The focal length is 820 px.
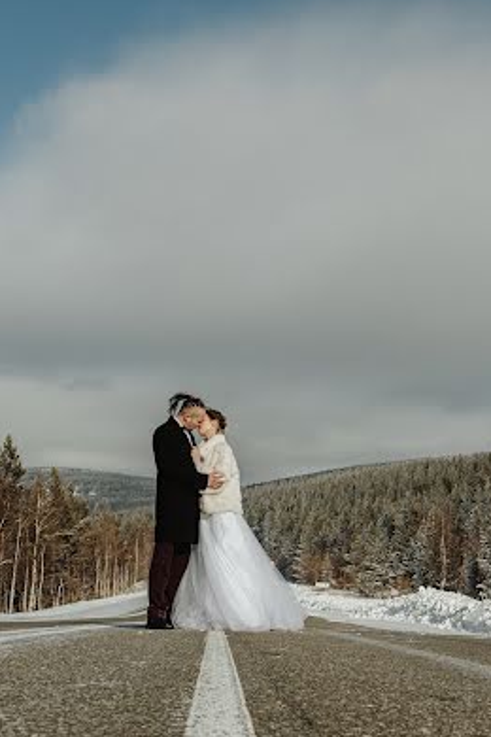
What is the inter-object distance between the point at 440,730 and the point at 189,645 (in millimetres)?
3932

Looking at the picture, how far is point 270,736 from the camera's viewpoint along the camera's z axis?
243 cm

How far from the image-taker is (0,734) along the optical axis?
7.87 ft

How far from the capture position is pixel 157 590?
365 inches

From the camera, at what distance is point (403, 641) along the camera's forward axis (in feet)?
29.1

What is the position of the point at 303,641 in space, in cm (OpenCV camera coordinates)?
(53, 249, 756)

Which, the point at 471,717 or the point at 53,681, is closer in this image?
the point at 471,717

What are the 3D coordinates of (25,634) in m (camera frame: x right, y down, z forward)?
(-1.96, 2.37, 7.42)

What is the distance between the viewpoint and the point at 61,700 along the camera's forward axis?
3067 millimetres

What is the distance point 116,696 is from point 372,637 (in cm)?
693

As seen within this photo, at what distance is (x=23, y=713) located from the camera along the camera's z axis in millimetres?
2764

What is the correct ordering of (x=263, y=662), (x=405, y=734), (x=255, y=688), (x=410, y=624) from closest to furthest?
1. (x=405, y=734)
2. (x=255, y=688)
3. (x=263, y=662)
4. (x=410, y=624)

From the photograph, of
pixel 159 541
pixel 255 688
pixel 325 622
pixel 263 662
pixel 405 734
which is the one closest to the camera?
pixel 405 734

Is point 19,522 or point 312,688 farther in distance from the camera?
point 19,522

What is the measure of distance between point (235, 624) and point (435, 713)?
6.51m

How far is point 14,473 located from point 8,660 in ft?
217

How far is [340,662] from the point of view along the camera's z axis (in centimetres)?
523

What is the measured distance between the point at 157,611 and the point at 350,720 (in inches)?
273

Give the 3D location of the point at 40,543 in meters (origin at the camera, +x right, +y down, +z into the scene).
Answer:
(-17.70, 15.16, 71.80)

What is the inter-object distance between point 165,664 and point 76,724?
2.18 m

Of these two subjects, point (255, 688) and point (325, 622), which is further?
point (325, 622)

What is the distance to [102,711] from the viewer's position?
9.33 feet

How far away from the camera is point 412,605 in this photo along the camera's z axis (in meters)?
30.1
